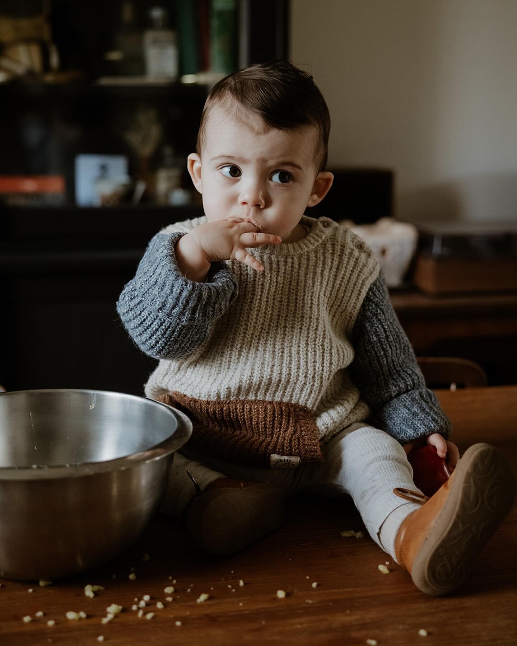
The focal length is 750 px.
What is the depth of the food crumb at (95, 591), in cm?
72.7
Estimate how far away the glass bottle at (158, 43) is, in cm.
230.7
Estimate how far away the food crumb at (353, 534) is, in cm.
85.6
